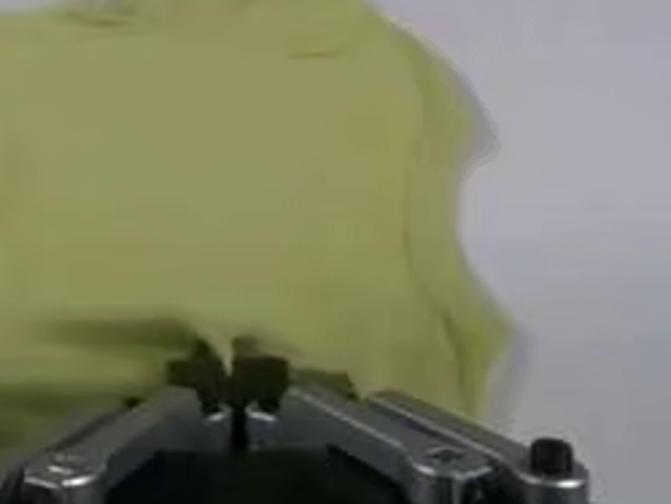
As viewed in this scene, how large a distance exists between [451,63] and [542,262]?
167 millimetres

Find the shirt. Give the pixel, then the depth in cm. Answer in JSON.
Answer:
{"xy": [9, 154], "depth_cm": 45.1}

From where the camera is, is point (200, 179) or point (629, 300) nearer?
point (629, 300)

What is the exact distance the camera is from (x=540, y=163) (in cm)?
44.5

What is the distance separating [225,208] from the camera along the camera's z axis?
418 millimetres

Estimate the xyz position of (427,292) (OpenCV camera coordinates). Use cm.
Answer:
(3.6, 1.6, 37.7)

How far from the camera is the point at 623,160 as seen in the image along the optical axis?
446 mm

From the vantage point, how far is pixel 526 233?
16.07 inches

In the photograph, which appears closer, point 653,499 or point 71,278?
point 653,499

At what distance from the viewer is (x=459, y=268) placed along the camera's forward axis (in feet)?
1.279

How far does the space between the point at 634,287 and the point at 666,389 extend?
5.2 centimetres

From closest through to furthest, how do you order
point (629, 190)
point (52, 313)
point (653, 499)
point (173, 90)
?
point (653, 499) < point (52, 313) < point (629, 190) < point (173, 90)

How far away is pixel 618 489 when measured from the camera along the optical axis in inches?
12.39

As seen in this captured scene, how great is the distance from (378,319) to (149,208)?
0.127m

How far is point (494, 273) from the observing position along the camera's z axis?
1.278 ft

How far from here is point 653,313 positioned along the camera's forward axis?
0.373 metres

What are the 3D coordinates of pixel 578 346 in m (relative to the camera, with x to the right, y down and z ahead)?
(0.090, 0.035, 0.360)

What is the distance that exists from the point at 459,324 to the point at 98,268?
0.155 m
